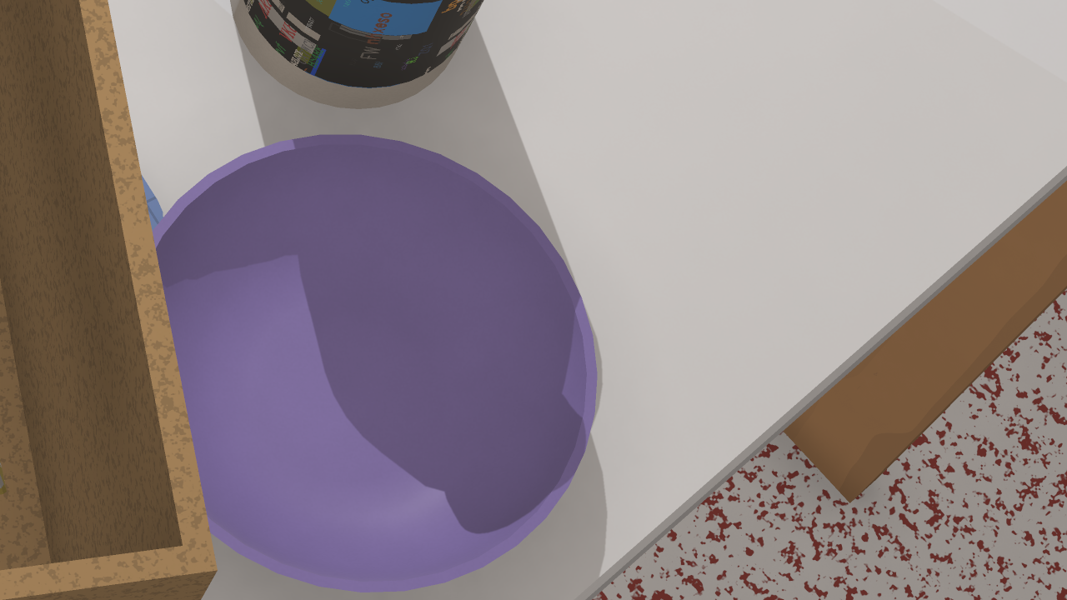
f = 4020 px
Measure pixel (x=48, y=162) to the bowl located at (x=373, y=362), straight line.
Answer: 5.5in
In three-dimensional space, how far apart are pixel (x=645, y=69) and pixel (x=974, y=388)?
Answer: 37.4in
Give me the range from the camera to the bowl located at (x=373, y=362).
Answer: 43.9in
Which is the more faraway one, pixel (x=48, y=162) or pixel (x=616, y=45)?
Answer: pixel (x=616, y=45)
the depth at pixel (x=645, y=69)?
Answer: 46.2in
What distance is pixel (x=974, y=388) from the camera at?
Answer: 82.5in
